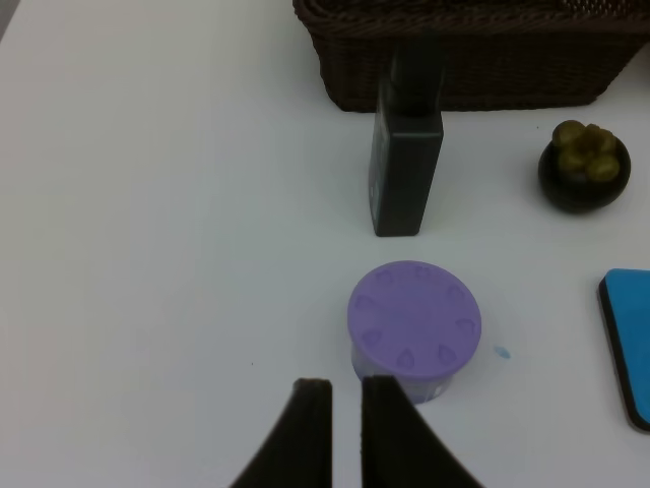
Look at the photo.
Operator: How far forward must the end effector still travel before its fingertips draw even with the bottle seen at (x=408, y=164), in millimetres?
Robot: ~272 millimeters.
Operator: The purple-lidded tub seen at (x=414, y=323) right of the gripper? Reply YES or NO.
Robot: YES.
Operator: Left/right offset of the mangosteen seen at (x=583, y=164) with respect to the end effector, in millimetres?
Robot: Right 173 millimeters.
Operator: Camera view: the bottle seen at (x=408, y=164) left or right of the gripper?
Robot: Right.
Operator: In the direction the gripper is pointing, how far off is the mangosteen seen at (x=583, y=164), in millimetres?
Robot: ~313 millimeters.
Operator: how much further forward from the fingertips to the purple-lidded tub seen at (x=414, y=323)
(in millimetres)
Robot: ~201 millimeters.
